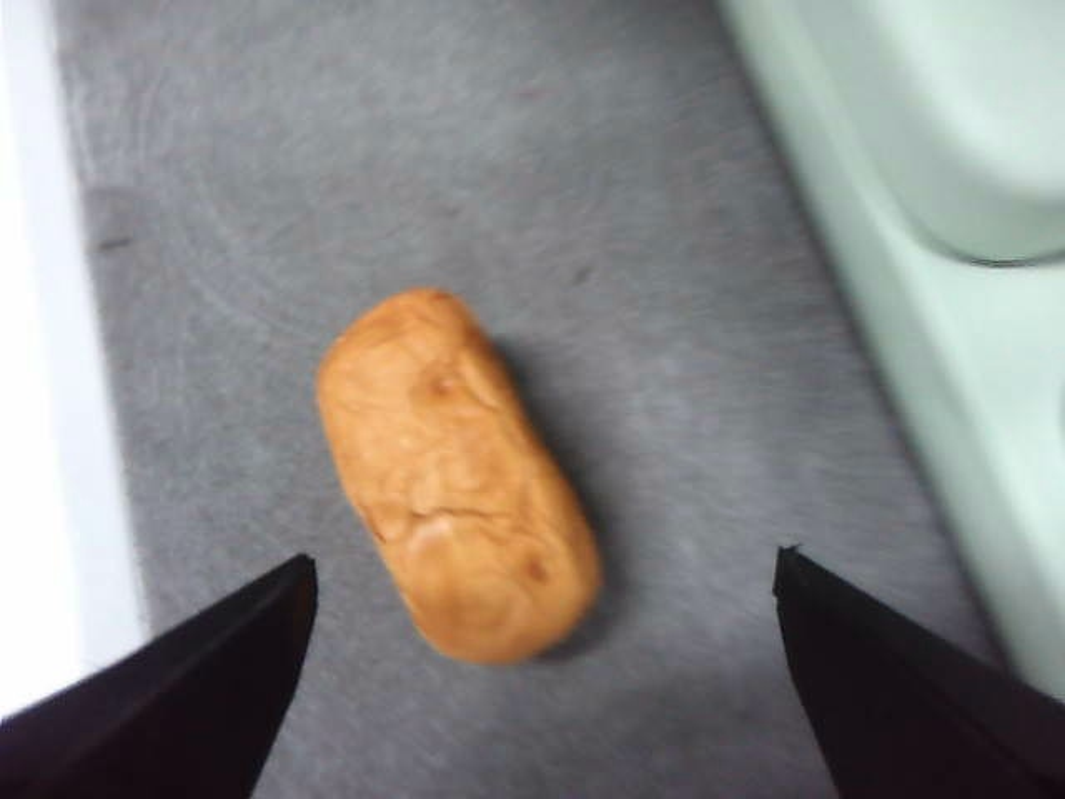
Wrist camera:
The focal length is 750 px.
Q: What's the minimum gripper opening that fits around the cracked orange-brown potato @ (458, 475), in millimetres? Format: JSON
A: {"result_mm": 44}
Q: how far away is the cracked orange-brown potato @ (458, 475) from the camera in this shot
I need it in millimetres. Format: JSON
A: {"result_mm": 166}
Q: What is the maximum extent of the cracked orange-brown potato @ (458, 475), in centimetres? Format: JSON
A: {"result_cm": 9.1}
